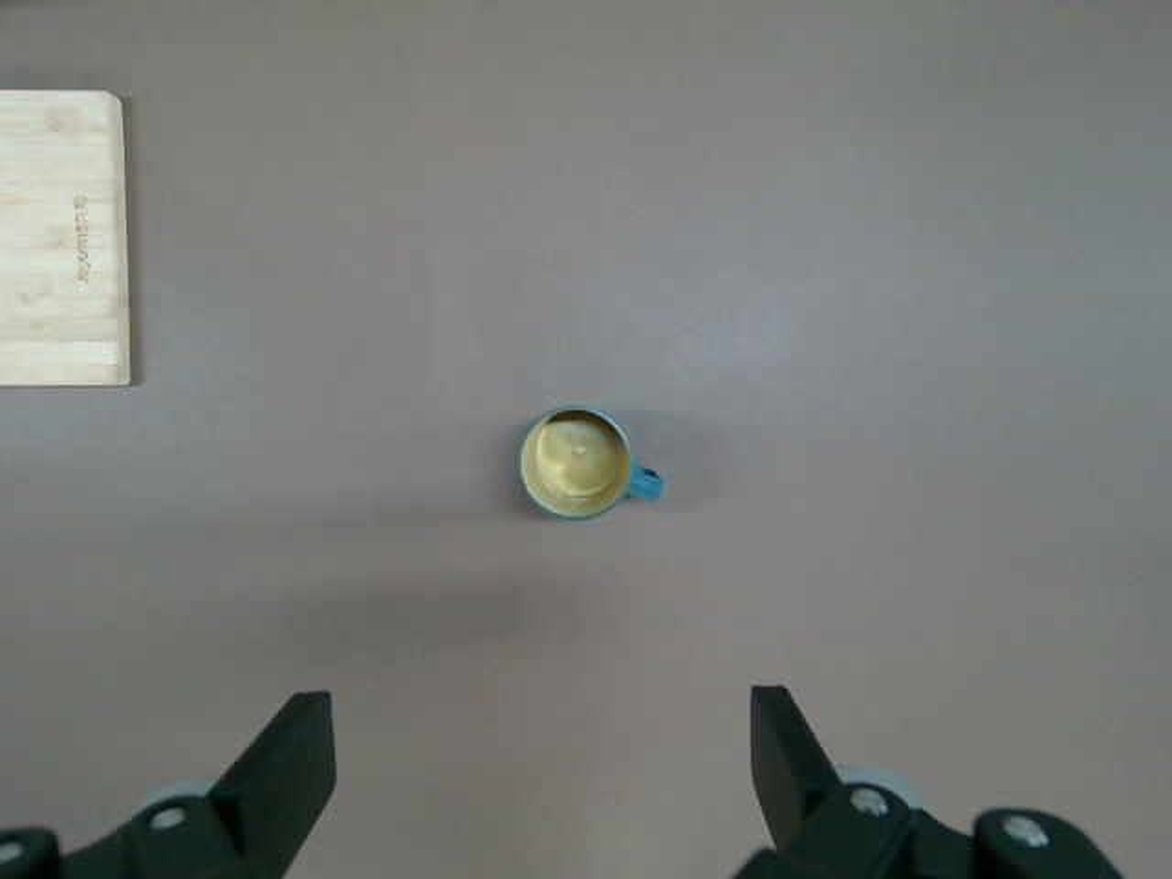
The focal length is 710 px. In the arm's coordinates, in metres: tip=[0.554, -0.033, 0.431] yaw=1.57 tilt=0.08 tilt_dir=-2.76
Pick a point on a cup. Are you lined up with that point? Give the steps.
Cup: at (579, 467)
Spot straight below the gripper: (588, 494)
Error right in the image ≈ -0.007 m
Error up in the image ≈ 0.021 m
Image right, in the arm's axes = (cos(yaw), sin(yaw)) = (cos(1.57), sin(1.57)) = (0.001, 1.000)
Image up, in the arm's axes = (-sin(yaw), cos(yaw)) = (-1.000, 0.001)
Move = error right × image right + error up × image up = -0.007 × (0.001, 1.000) + 0.021 × (-1.000, 0.001) = (-0.021, -0.007) m
Target = tip + move = (0.554, -0.033) + (-0.021, -0.007) = (0.533, -0.040) m
Distance to move = √((-0.021)² + (-0.007)²) = 0.022 m
Lined up (within 0.02 m)? 0.022 ≥ 0.02, so no
